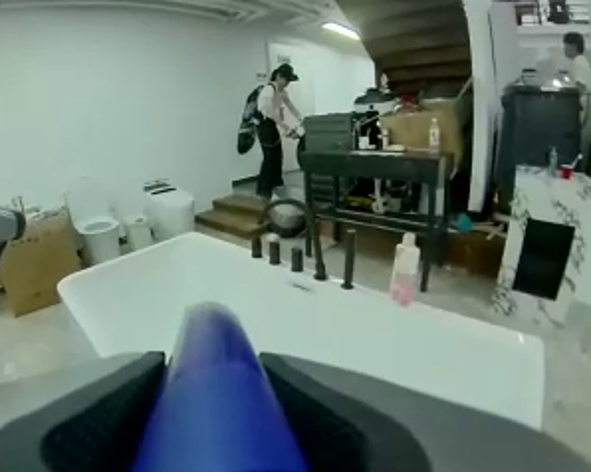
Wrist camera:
What's the difference between how far pixel (12, 102) is and how far the tub at (363, 328) is from the camera? Reply in plain English. Write "None" for anything that's not in the picture.
Answer: My estimate is 0.69 metres.
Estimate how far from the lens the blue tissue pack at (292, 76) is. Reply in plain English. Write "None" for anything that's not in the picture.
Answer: None
